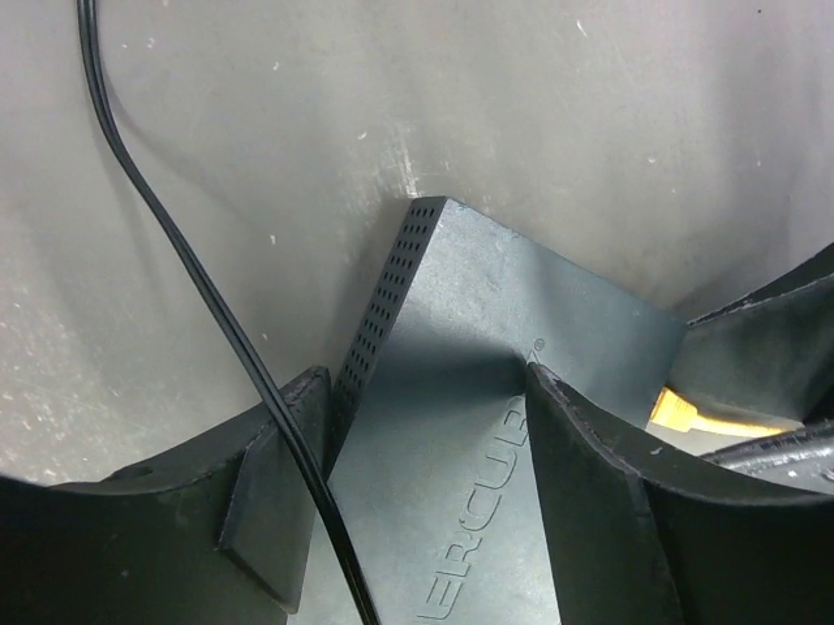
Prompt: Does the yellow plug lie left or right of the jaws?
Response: Right, that's it.

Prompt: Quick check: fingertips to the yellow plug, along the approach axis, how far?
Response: 1.4 cm along the approach axis.

